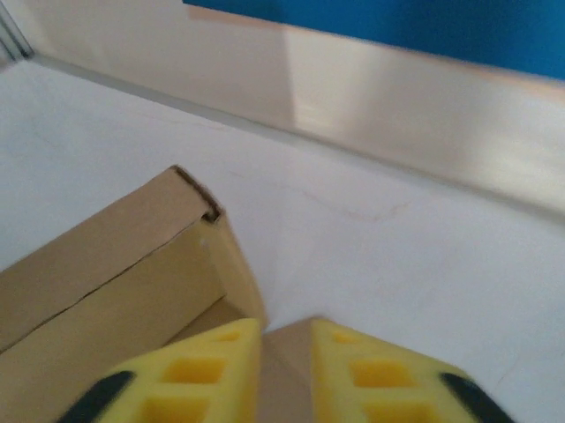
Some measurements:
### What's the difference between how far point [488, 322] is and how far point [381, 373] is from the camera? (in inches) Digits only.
8.8

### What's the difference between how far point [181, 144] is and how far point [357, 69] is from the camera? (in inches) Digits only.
3.5

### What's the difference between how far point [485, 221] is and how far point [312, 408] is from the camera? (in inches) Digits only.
3.7

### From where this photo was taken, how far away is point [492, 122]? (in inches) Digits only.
12.9

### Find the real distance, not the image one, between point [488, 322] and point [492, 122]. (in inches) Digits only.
7.3

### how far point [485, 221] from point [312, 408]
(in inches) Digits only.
10.0

